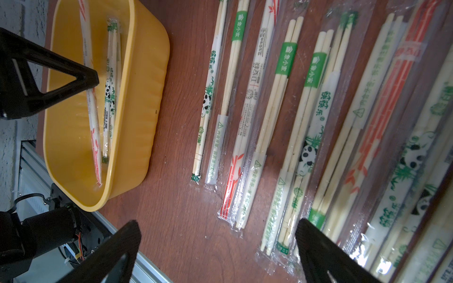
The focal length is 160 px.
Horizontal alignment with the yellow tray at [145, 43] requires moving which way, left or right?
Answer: Left
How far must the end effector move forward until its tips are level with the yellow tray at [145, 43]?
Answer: 123 mm
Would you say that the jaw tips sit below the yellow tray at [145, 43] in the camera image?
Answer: Yes
